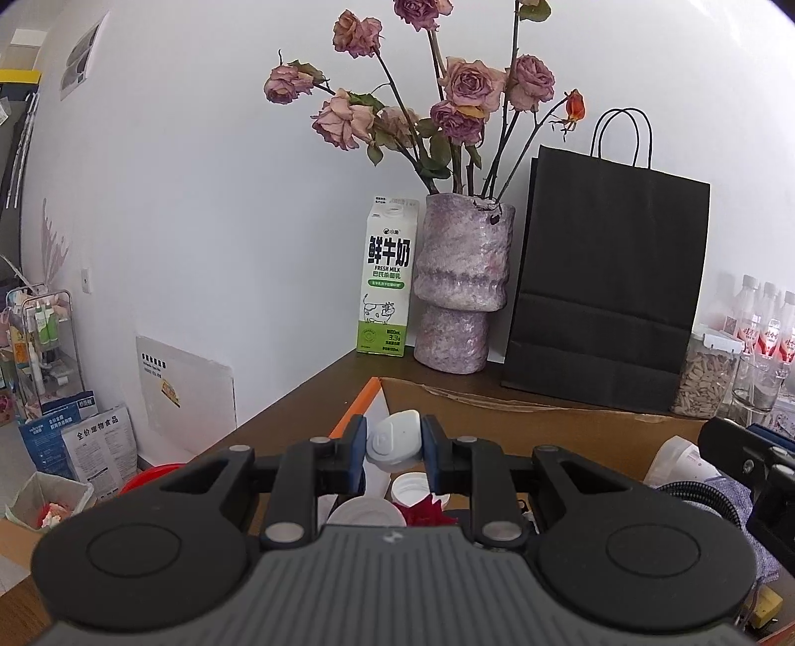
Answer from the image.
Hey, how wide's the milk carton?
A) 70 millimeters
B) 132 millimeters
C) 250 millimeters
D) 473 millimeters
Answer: A
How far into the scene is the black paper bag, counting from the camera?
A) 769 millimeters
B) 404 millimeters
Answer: B
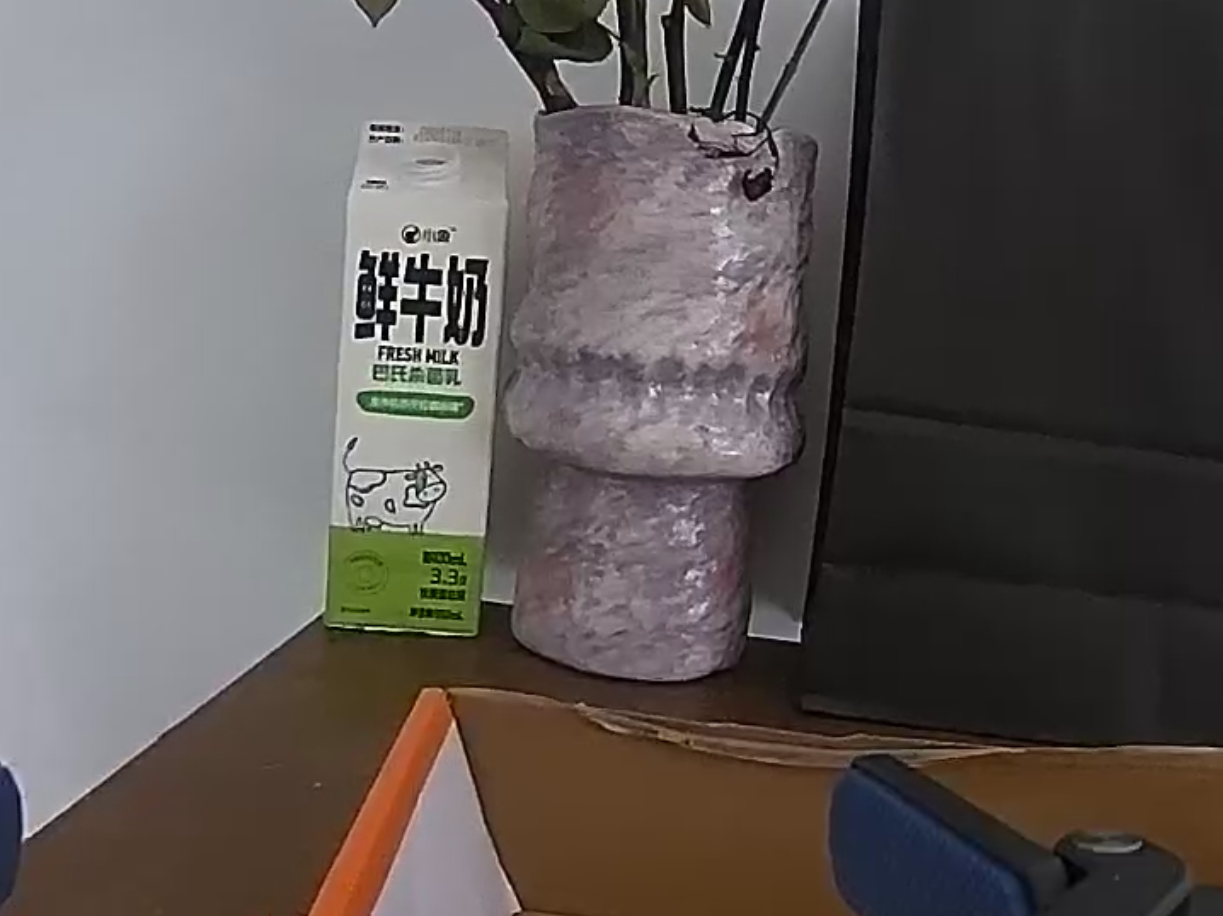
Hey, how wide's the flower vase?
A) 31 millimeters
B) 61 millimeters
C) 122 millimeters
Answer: C
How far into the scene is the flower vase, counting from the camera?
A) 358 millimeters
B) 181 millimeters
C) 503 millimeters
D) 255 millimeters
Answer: C
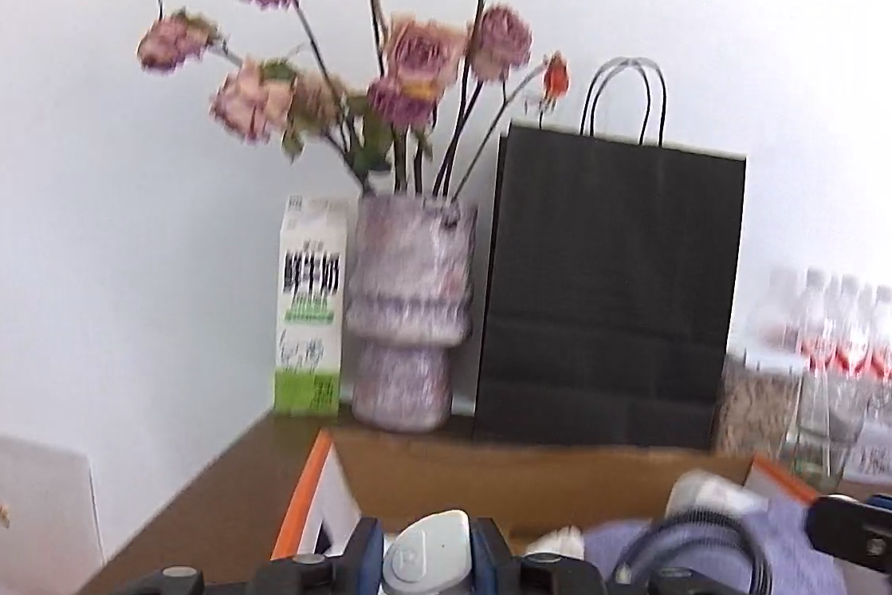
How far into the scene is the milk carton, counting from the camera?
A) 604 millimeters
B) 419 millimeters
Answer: A
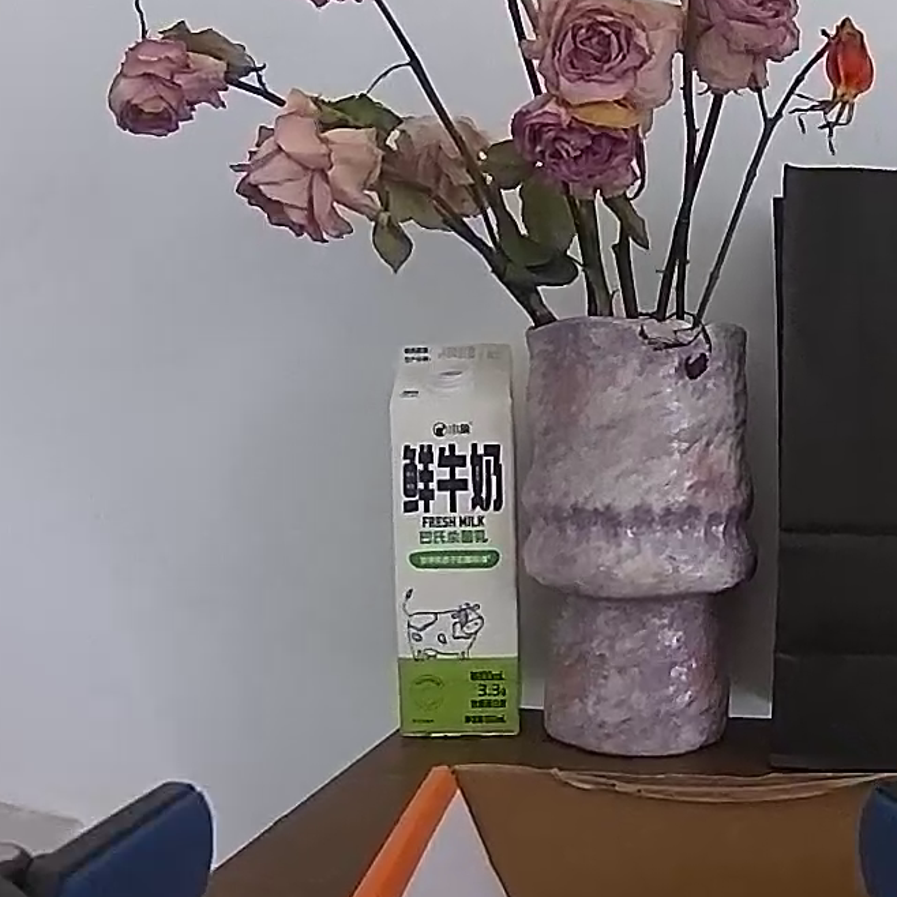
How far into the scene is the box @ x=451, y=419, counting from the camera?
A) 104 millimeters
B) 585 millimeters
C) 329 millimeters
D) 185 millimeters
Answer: B
